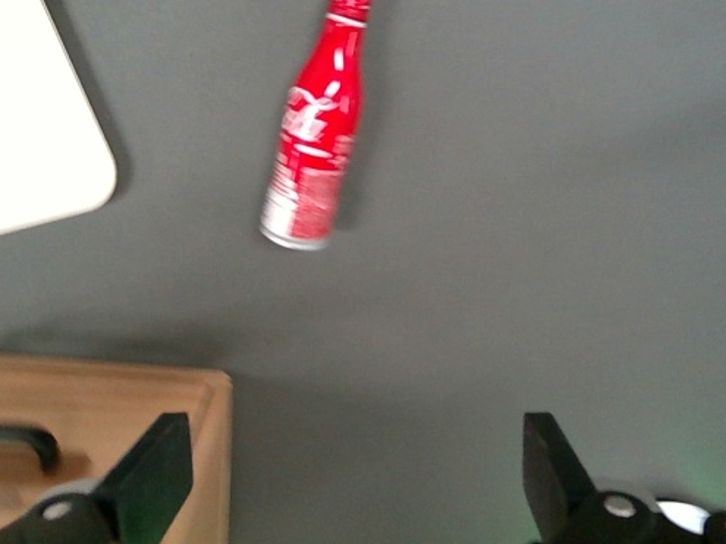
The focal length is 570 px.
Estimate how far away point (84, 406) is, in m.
0.45
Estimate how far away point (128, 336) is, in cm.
49.5
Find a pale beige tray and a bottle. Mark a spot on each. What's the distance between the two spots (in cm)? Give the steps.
Pale beige tray: pixel (97, 408), depth ≈ 44.6 cm
Bottle: pixel (323, 107), depth ≈ 38.7 cm
Difference across the image ≈ 29.3 cm
Depth difference = 44.6 - 38.7 = 5.9 cm
Total distance = √(difference across the image² + depth difference²) = √(29.3² + 5.9²) = 29.9 cm
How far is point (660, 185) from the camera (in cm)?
48.1
